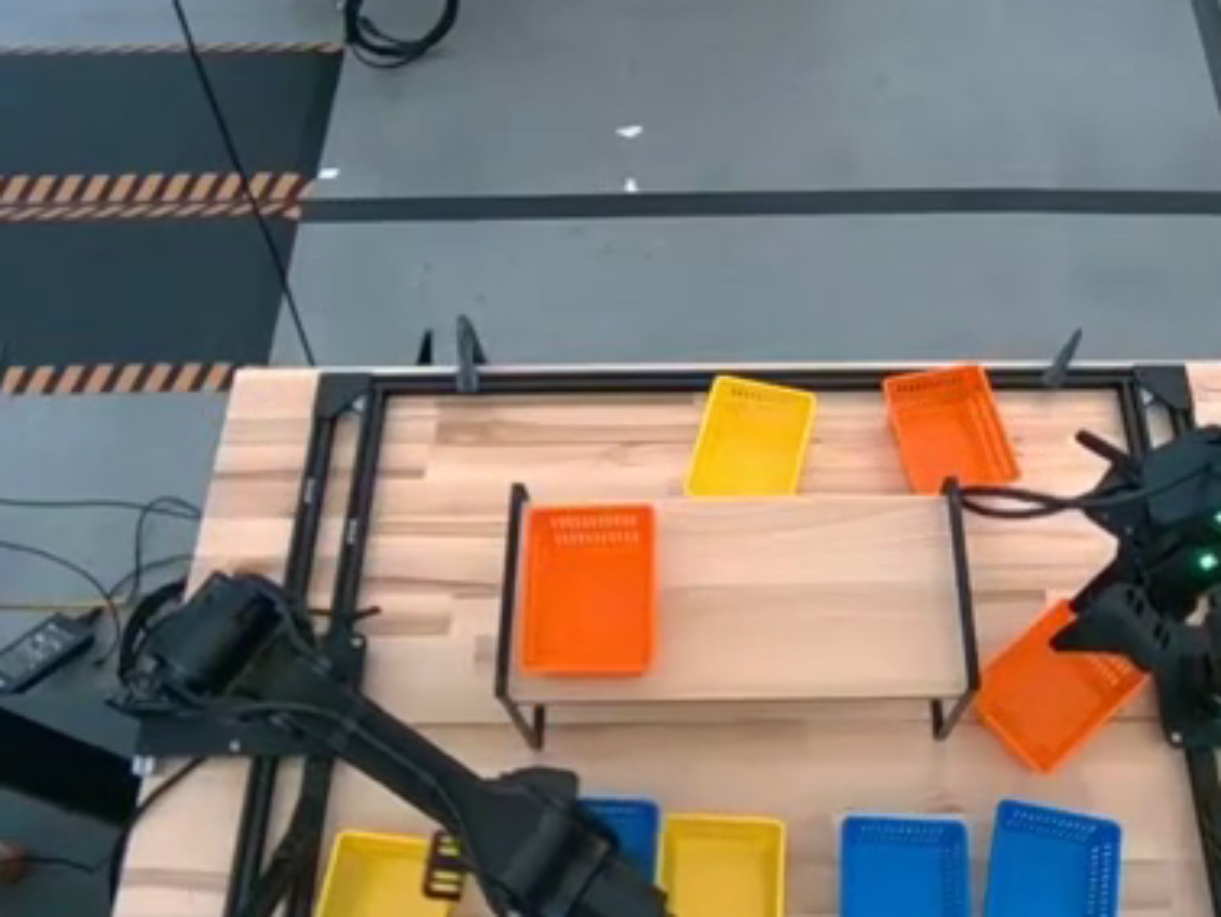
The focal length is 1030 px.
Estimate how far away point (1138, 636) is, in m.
0.674
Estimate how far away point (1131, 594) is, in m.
0.685
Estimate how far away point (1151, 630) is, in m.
0.678
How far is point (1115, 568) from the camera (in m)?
0.799
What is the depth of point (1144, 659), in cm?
67.8
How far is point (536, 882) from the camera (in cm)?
69.1
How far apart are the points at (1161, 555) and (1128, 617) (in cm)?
7.0
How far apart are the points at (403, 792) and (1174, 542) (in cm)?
54.2
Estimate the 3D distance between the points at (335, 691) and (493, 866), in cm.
15.5
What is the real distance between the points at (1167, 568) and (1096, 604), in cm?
7.1
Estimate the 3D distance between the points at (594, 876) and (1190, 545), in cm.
47.7
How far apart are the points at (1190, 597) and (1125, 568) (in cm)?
7.9
